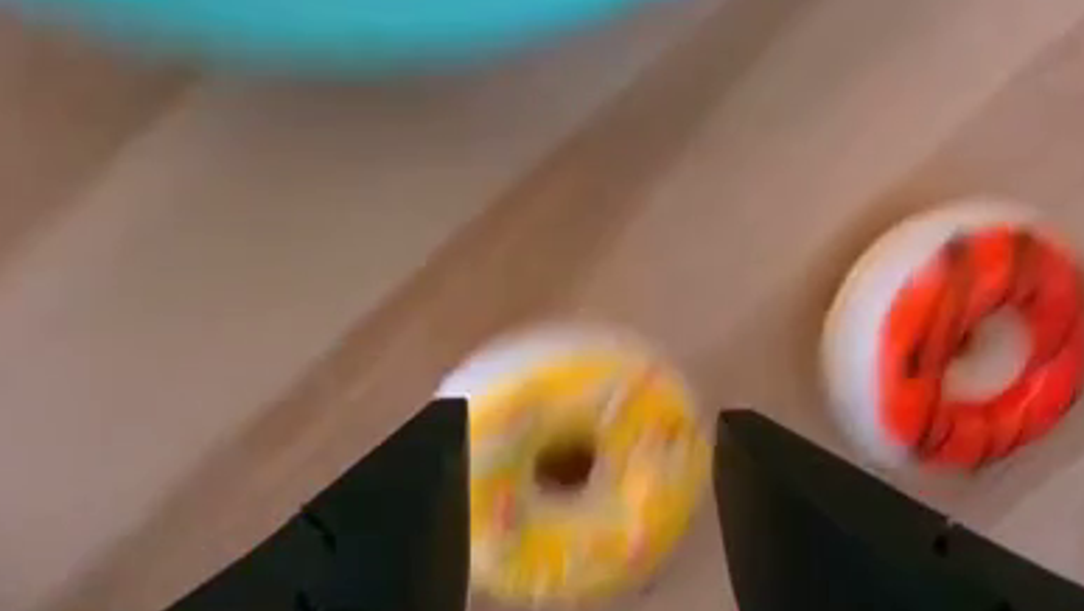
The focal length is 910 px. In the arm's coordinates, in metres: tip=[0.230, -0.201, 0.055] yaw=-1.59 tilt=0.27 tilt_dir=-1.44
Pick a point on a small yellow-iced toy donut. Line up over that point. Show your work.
Small yellow-iced toy donut: at (572, 461)
Where the gripper would land: (533, 350)
Error right in the image ~ 0.005 m
Error up in the image ~ -0.019 m
Image right, in the arm's axes = (cos(yaw), sin(yaw)) = (cos(-1.59), sin(-1.59)) = (-0.019, -1.000)
Image up, in the arm's axes = (-sin(yaw), cos(yaw)) = (1.000, -0.019)
Move = error right * image right + error up * image up = 0.005 * (-0.019, -1.000) + (-0.019) * (1.000, -0.019) = (-0.019, -0.005) m
New position = tip + move = (0.230, -0.201) + (-0.019, -0.005) = (0.211, -0.206) m
Length of the move = sqrt((-0.019)**2 + (-0.005)**2) = 0.01965 m
Lined up before moving (within 0.02 m)? 0.01965 < 0.02, so yes
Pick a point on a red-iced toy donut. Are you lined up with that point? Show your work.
Red-iced toy donut: at (959, 334)
Where the gripper would land: (533, 350)
Error right in the image ~ 0.072 m
Error up in the image ~ -0.003 m
Image right, in the arm's axes = (cos(yaw), sin(yaw)) = (cos(-1.59), sin(-1.59)) = (-0.019, -1.000)
Image up, in the arm's axes = (-sin(yaw), cos(yaw)) = (1.000, -0.019)
Move = error right * image right + error up * image up = 0.072 * (-0.019, -1.000) + (-0.003) * (1.000, -0.019) = (-0.004, -0.072) m
New position = tip + move = (0.230, -0.201) + (-0.004, -0.072) = (0.226, -0.273) m
Length of the move = sqrt((-0.004)**2 + (-0.072)**2) = 0.072 m
Lined up (within 0.02 m)? 0.072 >= 0.02, so no
